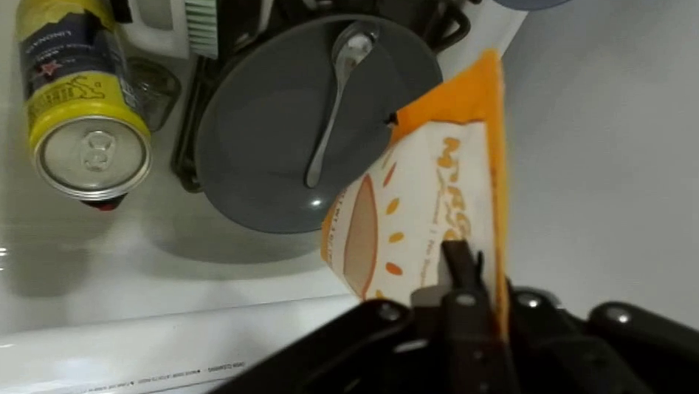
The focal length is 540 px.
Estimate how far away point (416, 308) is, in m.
0.132
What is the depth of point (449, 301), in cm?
12.6
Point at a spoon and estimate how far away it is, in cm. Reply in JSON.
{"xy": [356, 39], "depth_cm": 39.3}
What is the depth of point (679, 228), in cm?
45.6
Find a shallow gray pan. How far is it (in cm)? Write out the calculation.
Position in the image: (264, 117)
Edges: (222, 213), (382, 19)
Apparent span = √((382 - 222)² + (213 - 19)²) = 251 px
Real span ≈ 18.6 cm
Depth = focal length × real span / apparent span = 540 × 18.6 / 251 = 40.0 cm
